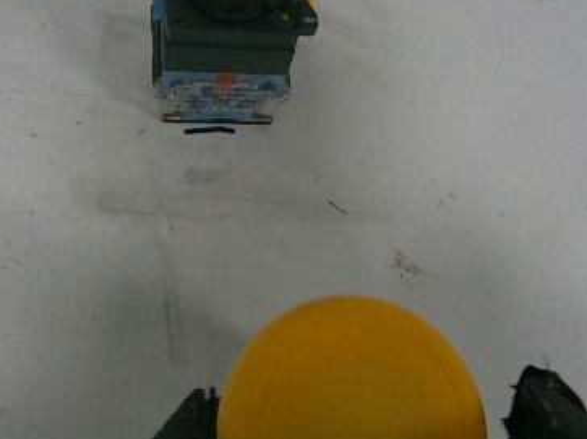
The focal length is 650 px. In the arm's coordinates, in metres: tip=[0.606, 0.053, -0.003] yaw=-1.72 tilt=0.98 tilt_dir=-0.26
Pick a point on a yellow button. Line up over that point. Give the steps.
Yellow button: pixel (352, 434)
Where the gripper would land: (335, 395)
Offset right in the image ≈ -0.001 m
Offset up in the image ≈ -0.008 m
Image right, in the arm's axes = (cos(yaw), sin(yaw)) = (cos(-1.72), sin(-1.72)) = (-0.149, -0.989)
Image up, in the arm's axes = (-sin(yaw), cos(yaw)) = (0.989, -0.149)
Move = offset right × image right + offset up × image up = -0.001 × (-0.149, -0.989) + (-0.008) × (0.989, -0.149) = (-0.008, 0.002) m
Target = tip + move = (0.606, 0.053) + (-0.008, 0.002) = (0.598, 0.055) m
Distance to move = √((-0.008)² + 0.002²) = 0.008 m
Lined up before the move (within 0.02 m)? 0.008 < 0.02, so yes
